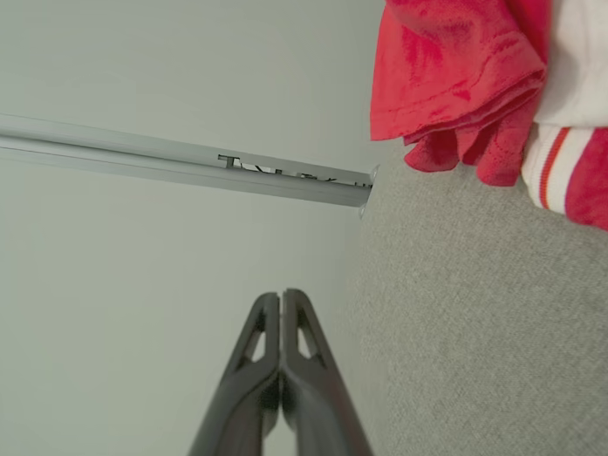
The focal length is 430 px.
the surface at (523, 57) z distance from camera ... 148 mm
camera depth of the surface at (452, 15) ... 159 mm
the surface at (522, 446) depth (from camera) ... 192 mm
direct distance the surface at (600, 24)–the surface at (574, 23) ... 8 mm
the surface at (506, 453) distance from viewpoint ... 200 mm
